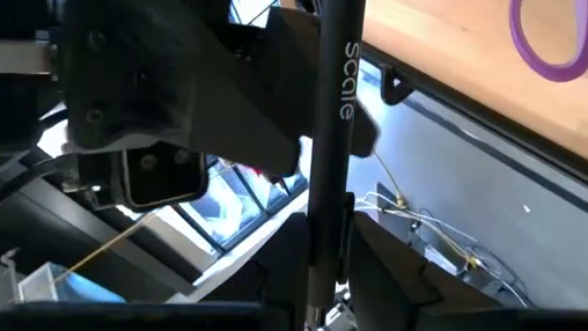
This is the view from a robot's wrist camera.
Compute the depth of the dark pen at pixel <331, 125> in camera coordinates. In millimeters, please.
94 mm
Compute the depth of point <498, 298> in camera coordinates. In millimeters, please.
3053 mm
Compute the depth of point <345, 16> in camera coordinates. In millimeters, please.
87 mm
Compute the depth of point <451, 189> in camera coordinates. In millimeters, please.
2598 mm
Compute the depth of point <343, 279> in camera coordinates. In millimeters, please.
110 mm
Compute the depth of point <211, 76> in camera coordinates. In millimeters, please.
120 mm
